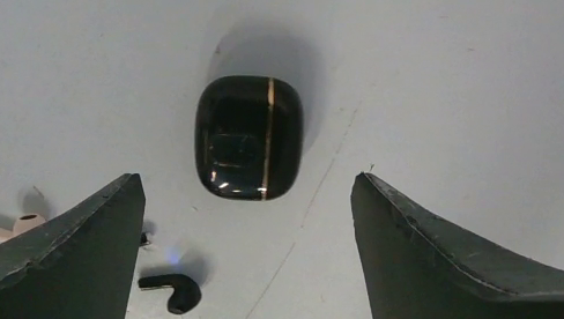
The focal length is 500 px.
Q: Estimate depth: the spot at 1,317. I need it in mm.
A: I'd estimate 64 millimetres.
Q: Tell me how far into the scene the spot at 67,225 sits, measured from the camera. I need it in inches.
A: Around 3.9 inches.
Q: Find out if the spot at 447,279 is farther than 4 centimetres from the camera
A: yes
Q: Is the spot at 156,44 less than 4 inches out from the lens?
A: no
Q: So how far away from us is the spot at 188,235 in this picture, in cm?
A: Around 23.8 centimetres.
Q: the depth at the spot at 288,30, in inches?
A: Around 8.0 inches.
